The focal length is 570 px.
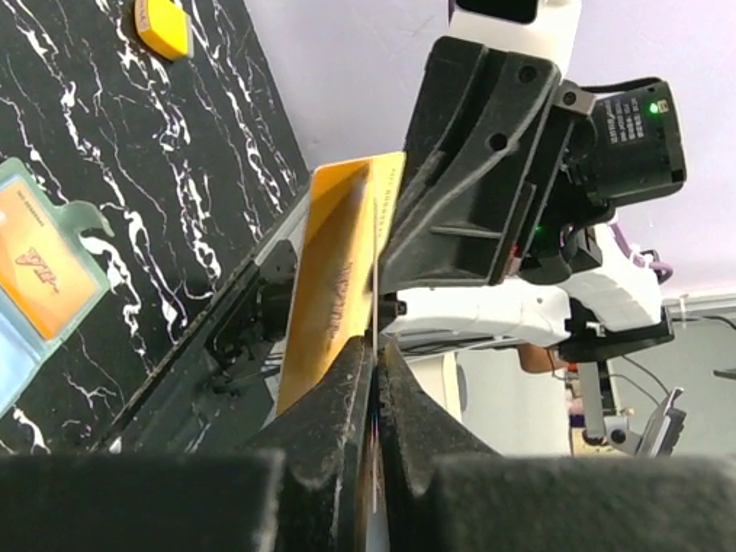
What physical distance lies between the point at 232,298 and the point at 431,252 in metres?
0.361

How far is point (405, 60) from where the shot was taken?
2.295 feet

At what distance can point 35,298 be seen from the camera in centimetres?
34.4

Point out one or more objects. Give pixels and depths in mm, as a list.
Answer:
- orange card (26, 269): 342 mm

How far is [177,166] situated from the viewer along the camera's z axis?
504 mm

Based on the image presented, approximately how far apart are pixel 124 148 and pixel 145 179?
30 millimetres

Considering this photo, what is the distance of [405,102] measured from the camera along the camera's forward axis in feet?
2.394

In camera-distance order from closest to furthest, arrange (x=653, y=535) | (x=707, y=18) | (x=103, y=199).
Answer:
(x=653, y=535), (x=103, y=199), (x=707, y=18)

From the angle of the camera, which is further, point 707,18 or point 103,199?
point 707,18

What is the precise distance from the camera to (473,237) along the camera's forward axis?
25.1cm

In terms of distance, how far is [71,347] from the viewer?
1.229 feet

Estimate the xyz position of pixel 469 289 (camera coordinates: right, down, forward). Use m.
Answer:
(0.099, 0.013, 0.553)

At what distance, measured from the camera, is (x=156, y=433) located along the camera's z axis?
0.435 metres

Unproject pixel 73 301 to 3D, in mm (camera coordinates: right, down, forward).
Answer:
(-190, 16, 370)

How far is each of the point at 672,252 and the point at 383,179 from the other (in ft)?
2.346

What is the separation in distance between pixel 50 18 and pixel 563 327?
512 millimetres

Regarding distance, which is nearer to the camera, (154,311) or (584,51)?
(154,311)

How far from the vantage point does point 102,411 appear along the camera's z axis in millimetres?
390
